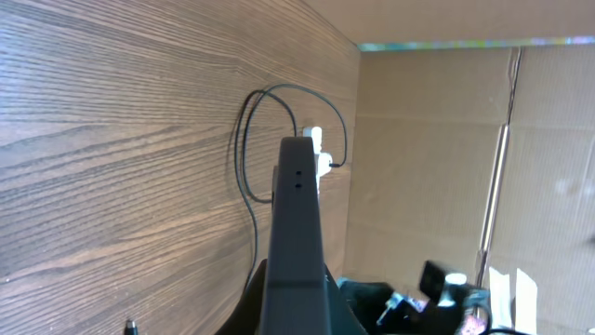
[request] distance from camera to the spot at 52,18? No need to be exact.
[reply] The depth of the spot at 52,18 is 245 mm.
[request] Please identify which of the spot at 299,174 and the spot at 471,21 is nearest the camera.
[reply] Comparing how far the spot at 299,174 and the spot at 471,21 are from the camera, the nearer is the spot at 299,174.
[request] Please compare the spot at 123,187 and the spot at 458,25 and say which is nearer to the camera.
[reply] For the spot at 123,187 versus the spot at 458,25, closer to the camera is the spot at 123,187.
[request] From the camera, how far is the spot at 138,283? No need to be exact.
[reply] Looking through the camera, the spot at 138,283 is about 347 mm away.
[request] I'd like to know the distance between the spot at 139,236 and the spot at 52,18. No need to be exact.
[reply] The Euclidean distance from the spot at 139,236 to the spot at 52,18 measures 224 mm.
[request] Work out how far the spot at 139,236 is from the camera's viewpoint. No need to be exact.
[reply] The camera is separated from the spot at 139,236 by 342 mm.
